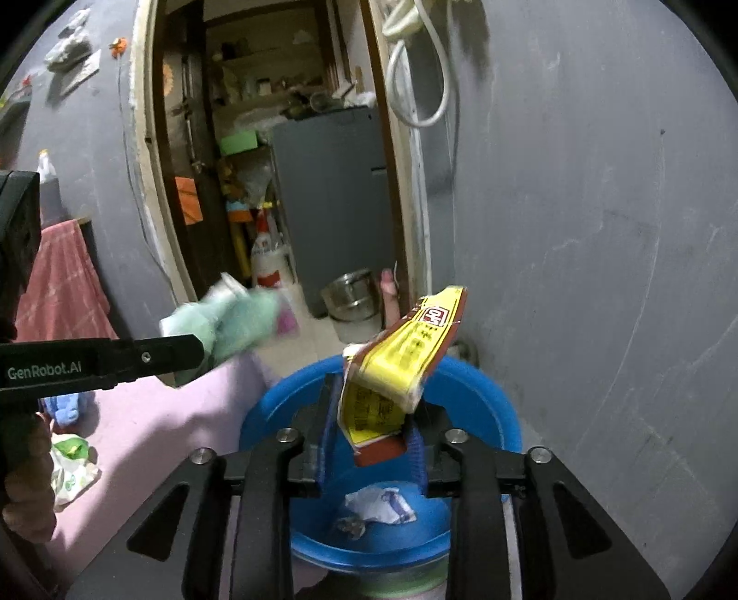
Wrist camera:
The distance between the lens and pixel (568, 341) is 46.1 centimeters.
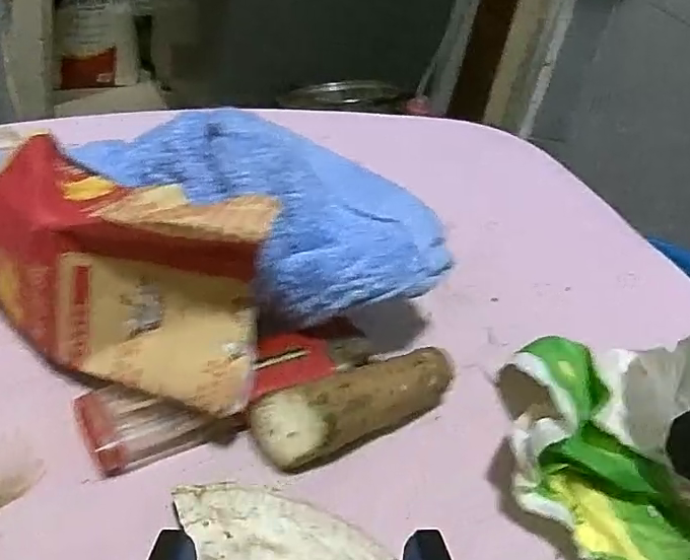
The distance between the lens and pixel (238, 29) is 104.7 centimeters.
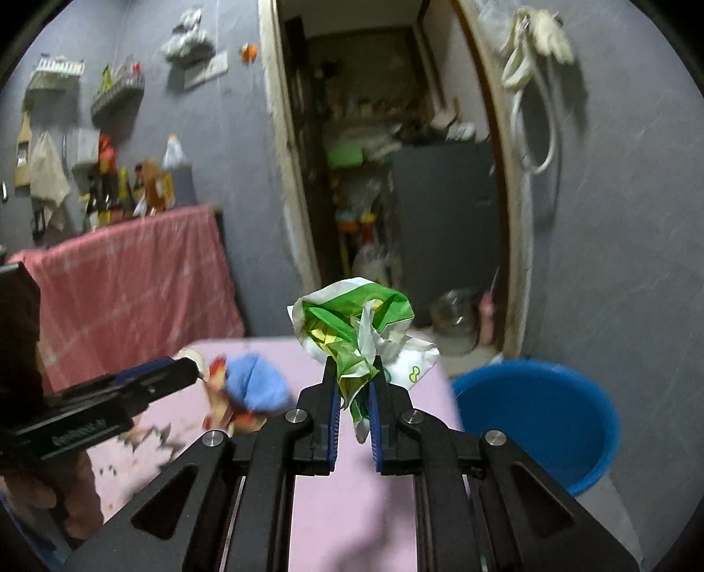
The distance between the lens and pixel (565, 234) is 62.1 centimeters.
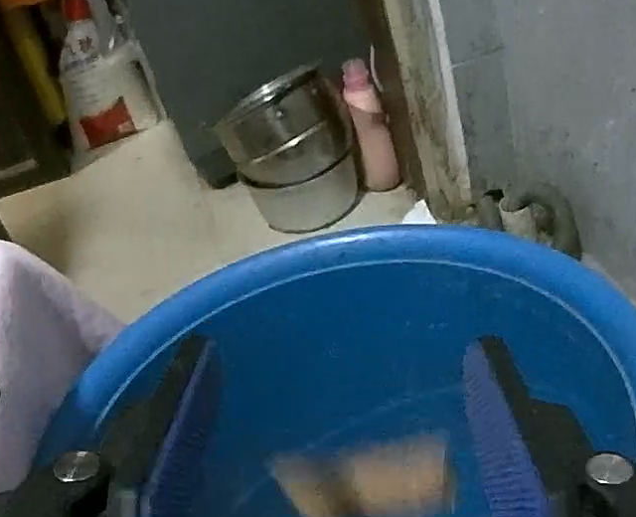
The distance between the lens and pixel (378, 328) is 34.4 centimeters.
